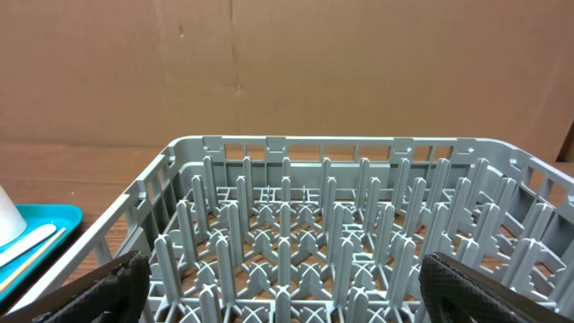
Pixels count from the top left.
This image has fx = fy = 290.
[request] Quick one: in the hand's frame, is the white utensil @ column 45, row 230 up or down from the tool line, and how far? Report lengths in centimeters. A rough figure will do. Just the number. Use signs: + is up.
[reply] -17
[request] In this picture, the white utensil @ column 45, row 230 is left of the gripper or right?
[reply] left
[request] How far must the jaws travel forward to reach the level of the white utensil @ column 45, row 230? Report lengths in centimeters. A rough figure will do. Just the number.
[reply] 23
